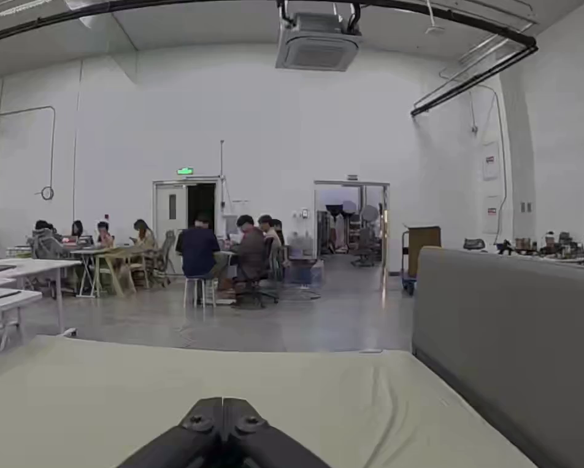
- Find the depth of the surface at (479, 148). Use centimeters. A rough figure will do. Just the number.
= 774
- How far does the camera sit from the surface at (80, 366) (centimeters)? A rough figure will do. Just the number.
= 121
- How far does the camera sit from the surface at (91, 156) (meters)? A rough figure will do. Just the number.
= 6.83
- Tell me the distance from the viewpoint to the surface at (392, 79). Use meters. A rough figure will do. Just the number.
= 7.60
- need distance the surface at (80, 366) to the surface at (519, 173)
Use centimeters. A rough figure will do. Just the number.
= 833
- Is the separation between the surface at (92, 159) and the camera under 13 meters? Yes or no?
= yes
